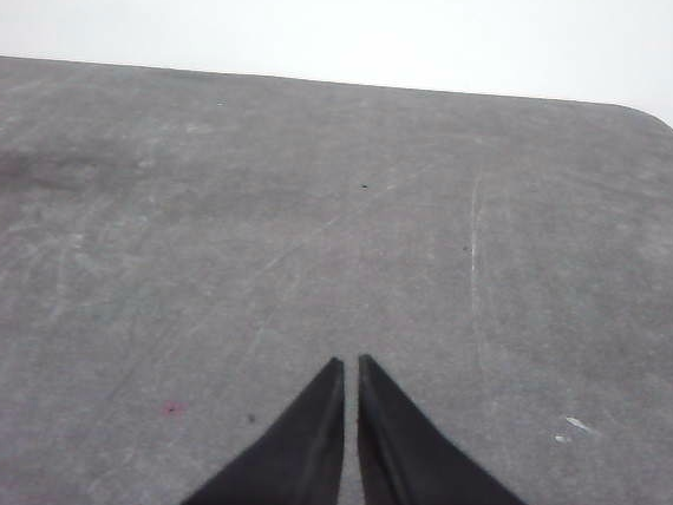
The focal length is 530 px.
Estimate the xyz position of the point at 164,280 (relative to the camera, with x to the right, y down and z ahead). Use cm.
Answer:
(-10.4, 1.7, 32.9)

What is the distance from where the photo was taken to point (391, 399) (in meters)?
0.101

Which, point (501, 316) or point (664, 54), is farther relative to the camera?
point (664, 54)

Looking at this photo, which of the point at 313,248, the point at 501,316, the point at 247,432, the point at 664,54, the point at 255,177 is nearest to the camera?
the point at 247,432

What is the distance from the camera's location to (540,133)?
589 mm

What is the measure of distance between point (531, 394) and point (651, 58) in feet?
1.910

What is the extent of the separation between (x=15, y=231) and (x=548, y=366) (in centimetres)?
34.3

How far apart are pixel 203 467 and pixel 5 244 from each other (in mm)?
218

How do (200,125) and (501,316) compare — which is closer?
(501,316)

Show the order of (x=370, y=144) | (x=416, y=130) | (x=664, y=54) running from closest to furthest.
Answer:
(x=370, y=144), (x=416, y=130), (x=664, y=54)

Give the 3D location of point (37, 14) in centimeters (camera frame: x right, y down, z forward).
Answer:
(-36.6, -29.1, 66.2)

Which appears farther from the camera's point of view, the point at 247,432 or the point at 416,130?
the point at 416,130

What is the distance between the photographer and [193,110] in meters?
0.573

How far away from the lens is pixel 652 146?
0.579 meters

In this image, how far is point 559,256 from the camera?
381 millimetres

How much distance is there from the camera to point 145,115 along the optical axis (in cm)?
55.0

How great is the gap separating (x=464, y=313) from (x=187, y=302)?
164 millimetres

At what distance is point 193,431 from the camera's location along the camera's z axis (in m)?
0.241

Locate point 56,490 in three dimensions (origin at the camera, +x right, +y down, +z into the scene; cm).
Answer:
(-11.0, 9.4, 21.5)

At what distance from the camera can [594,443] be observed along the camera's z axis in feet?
0.815

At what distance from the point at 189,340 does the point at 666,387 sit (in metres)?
0.254

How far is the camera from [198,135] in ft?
1.699

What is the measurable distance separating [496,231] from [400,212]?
0.074 meters
